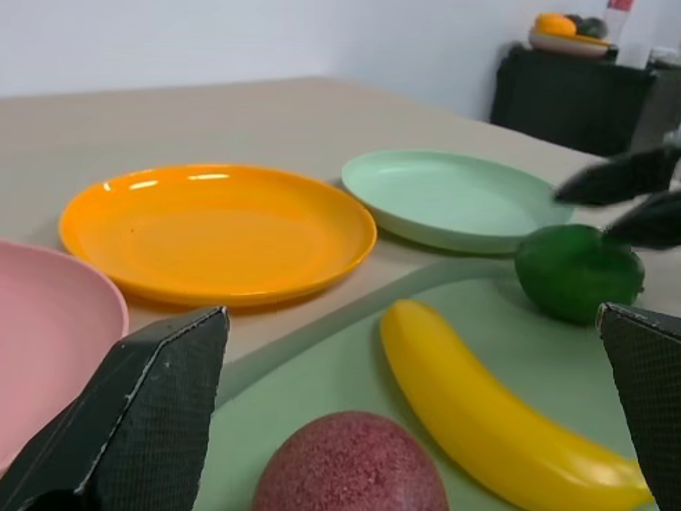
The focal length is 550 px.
The distance between the lens and the point at 247,324 is 285 mm.
Measured from the camera, the farther of the point at 130,316 and the point at 51,236 is the point at 51,236.
From the lens, the point at 190,503 is about 82 mm away.
In this image, the depth of the point at 184,247 is roughly 354 mm.
